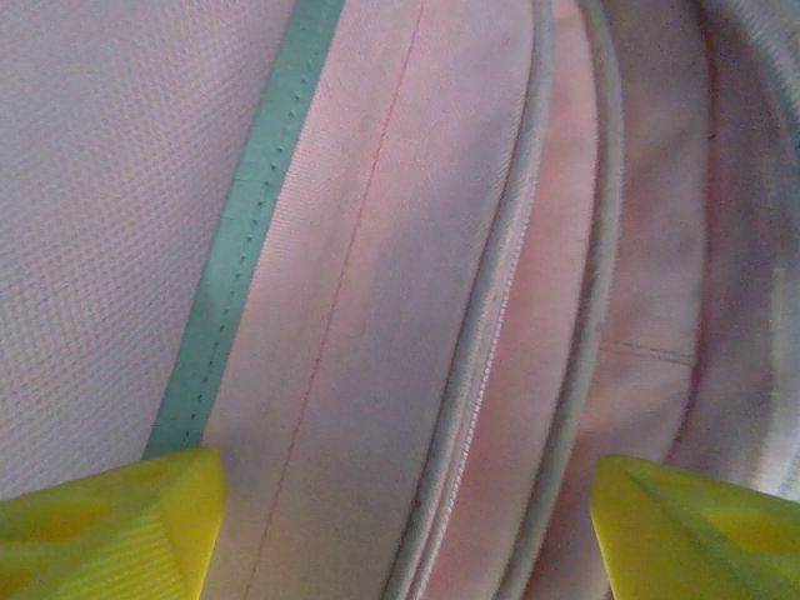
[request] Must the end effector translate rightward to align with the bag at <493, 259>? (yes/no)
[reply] yes
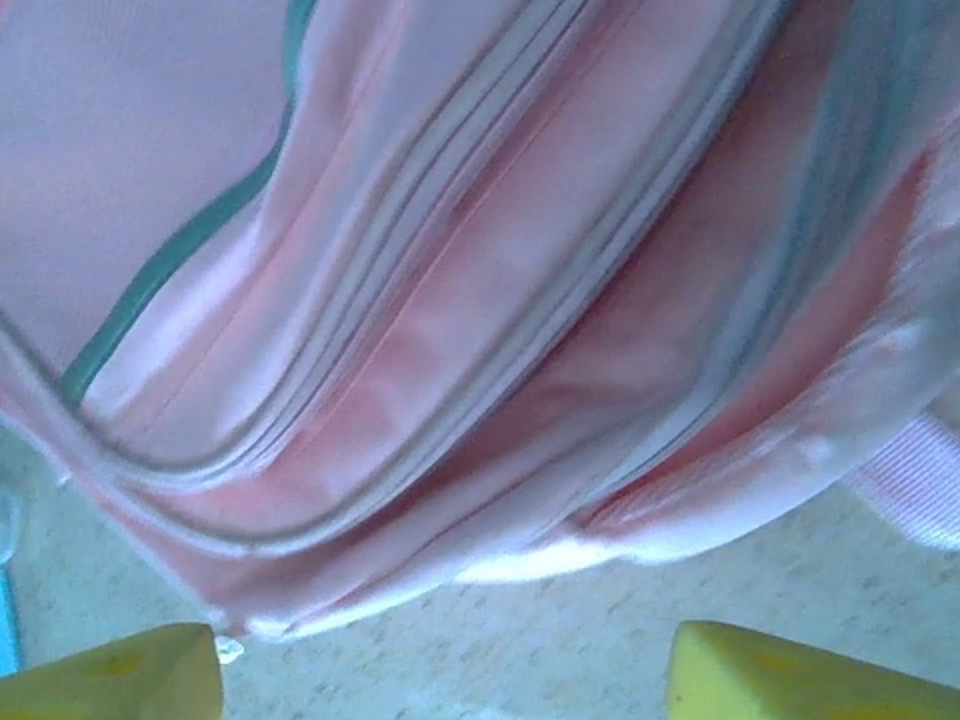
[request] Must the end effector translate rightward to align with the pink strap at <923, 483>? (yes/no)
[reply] yes
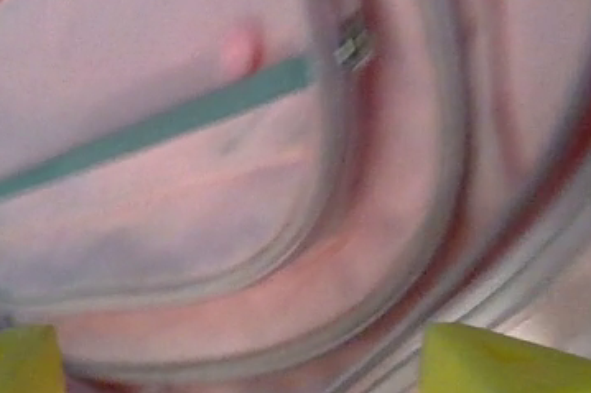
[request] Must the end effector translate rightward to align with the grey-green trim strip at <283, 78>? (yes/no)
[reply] yes
